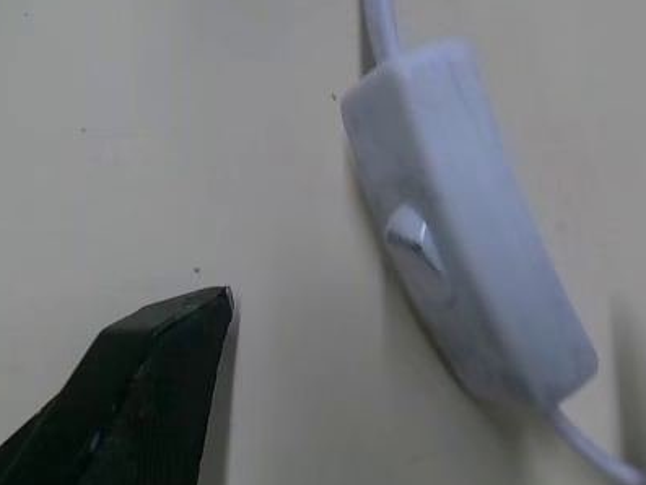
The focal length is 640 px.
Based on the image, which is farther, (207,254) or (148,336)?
(207,254)

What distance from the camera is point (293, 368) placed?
105 millimetres

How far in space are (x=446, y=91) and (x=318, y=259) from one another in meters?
0.04

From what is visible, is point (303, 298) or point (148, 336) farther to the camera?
point (303, 298)

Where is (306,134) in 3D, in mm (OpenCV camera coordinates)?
(-3, -19, 112)

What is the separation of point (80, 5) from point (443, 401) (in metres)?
0.09

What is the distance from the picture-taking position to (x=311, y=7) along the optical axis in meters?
0.12

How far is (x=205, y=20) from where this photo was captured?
11.3cm

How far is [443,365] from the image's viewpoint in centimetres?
10.8

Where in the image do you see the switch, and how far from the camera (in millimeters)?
(467, 241), 82 millimeters

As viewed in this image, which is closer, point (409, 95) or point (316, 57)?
point (409, 95)

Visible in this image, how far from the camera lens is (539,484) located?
108 millimetres

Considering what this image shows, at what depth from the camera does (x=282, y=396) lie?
0.343ft

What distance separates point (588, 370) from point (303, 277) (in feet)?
0.15

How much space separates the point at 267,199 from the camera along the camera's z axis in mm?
109

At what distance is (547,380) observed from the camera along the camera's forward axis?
0.276ft

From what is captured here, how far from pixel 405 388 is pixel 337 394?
0.01 metres

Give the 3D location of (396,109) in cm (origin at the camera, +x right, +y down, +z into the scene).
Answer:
(1.0, -1.7, 8.4)
